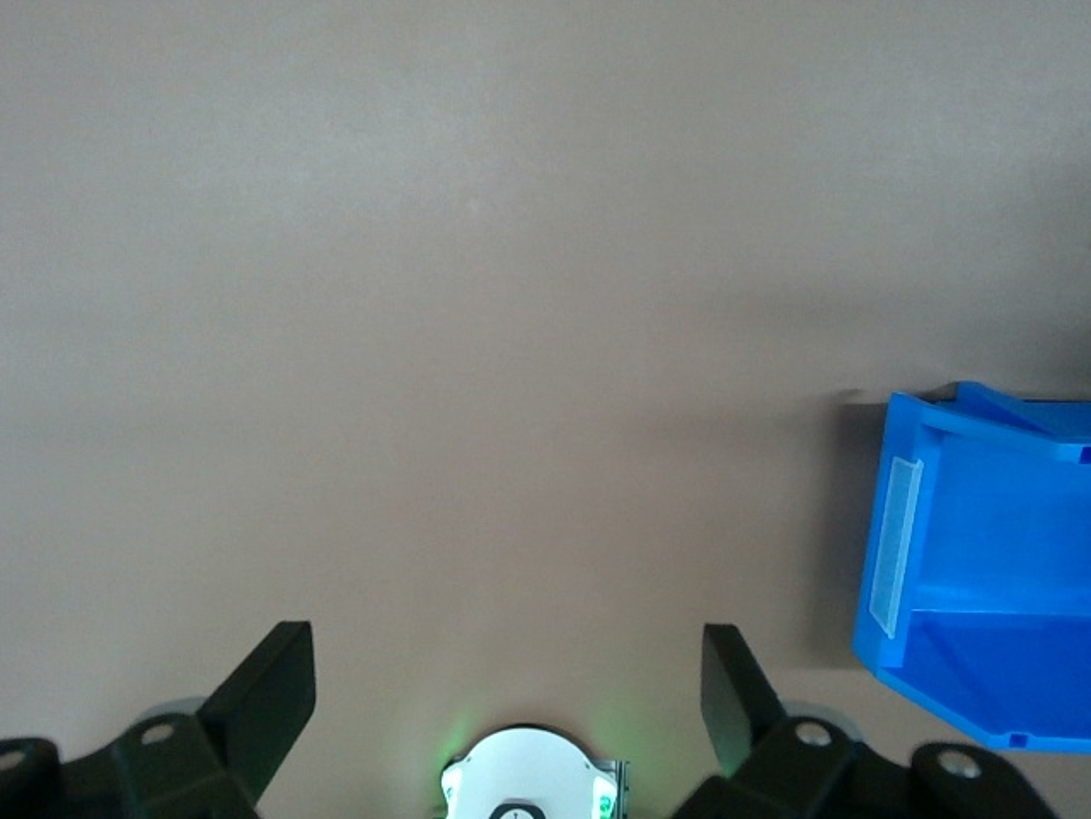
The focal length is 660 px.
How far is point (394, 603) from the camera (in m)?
0.66
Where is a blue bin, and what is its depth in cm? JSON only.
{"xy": [975, 596], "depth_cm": 60.8}
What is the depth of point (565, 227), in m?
0.54
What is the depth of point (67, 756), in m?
0.77
